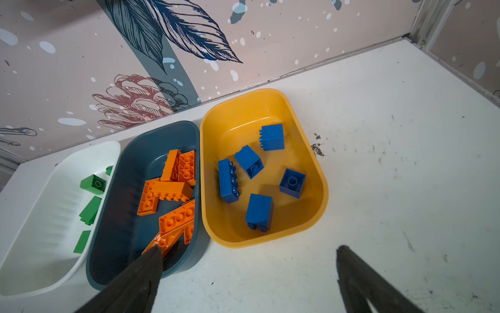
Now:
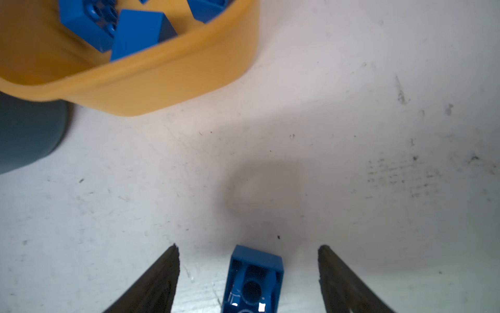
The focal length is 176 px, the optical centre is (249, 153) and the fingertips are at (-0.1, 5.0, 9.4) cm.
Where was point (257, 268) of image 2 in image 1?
out of view
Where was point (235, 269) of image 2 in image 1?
out of view
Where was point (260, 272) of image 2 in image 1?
out of view
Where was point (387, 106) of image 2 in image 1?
[402, 251]
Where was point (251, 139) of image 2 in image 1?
[318, 265]
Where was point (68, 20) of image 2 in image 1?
[224, 195]
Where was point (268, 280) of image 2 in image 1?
out of view
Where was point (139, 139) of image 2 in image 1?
[248, 259]
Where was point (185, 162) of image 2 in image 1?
[277, 277]
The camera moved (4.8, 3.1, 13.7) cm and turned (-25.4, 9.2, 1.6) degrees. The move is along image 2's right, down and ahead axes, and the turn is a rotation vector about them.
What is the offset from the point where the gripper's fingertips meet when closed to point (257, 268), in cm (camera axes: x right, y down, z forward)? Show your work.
Match in image 1: out of view, so can't triangulate
Depth ~ 10.6 cm
Right of the camera ~ 0.5 cm
Down from the camera ~ 6.5 cm
Offset = (right, down, depth) - fingertips = (0.5, 6.5, 10.6) - (-0.1, 5.0, 9.4) = (0.6, 1.5, 1.2) cm
If I closed now, would that point be between the fingertips? no
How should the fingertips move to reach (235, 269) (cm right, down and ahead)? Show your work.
Match in image 1: out of view, so can't triangulate
Depth ~ 10.7 cm
Right of the camera ~ -0.9 cm
Down from the camera ~ 6.6 cm
Offset = (right, down, depth) - fingertips = (-0.9, 6.6, 10.7) - (-0.1, 5.0, 9.4) = (-0.8, 1.6, 1.3) cm
If I closed now, would that point be between the fingertips? no
